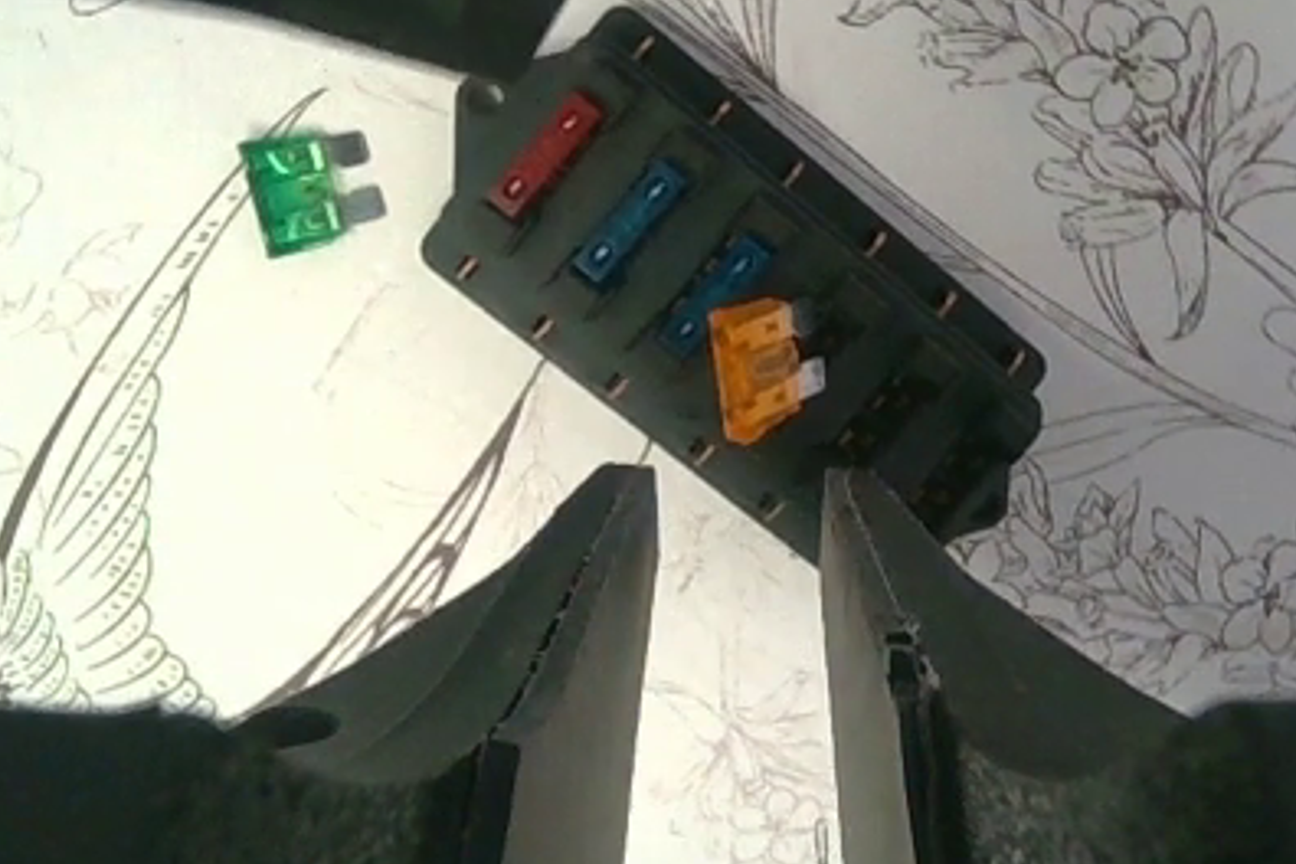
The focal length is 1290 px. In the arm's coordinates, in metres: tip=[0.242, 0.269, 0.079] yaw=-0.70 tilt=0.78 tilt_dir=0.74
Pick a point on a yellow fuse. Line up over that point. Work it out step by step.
Yellow fuse: pixel (764, 381)
Spot straight below the gripper: (682, 426)
Gap right in the picture ≈ 0.011 m
Gap up in the picture ≈ 0.008 m
Picture right, in the arm's axes = (cos(yaw), sin(yaw)) = (cos(-0.70), sin(-0.70)) = (0.765, -0.644)
Picture up, in the arm's axes = (-sin(yaw), cos(yaw)) = (0.644, 0.765)
Move = gap right × picture right + gap up × picture up = 0.011 × (0.765, -0.644) + 0.008 × (0.644, 0.765) = (0.014, -0.001) m
Target = tip + move = (0.242, 0.269) + (0.014, -0.001) = (0.256, 0.268) m
Length of the move = √(0.014² + (-0.001)²) = 0.014 m
Lined up before the move (within 0.02 m)? 0.014 < 0.02, so yes
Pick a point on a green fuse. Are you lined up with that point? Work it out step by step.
Green fuse: pixel (292, 171)
Spot straight below the gripper: (682, 426)
Gap right in the picture ≈ -0.061 m
Gap up in the picture ≈ 0.039 m
Picture right, in the arm's axes = (cos(yaw), sin(yaw)) = (cos(-0.70), sin(-0.70)) = (0.765, -0.644)
Picture up, in the arm's axes = (-sin(yaw), cos(yaw)) = (0.644, 0.765)
Move = gap right × picture right + gap up × picture up = -0.061 × (0.765, -0.644) + 0.039 × (0.644, 0.765) = (-0.022, 0.069) m
Target = tip + move = (0.242, 0.269) + (-0.022, 0.069) = (0.220, 0.338) m
Length of the move = √((-0.022)² + 0.069²) = 0.072 m
Lined up (within 0.02 m)? 0.072 ≥ 0.02, so no
